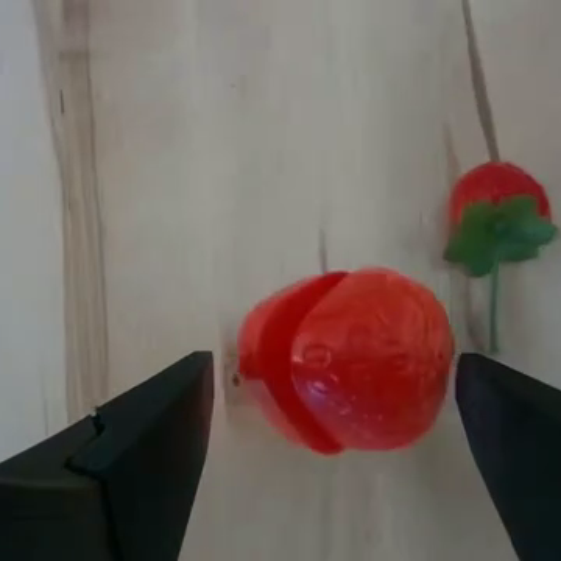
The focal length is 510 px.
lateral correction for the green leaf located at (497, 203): Right.
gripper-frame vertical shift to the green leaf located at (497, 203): Go 3 centimetres up.
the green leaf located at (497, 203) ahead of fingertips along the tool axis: 3 centimetres.
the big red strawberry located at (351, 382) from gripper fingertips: 1 centimetre.
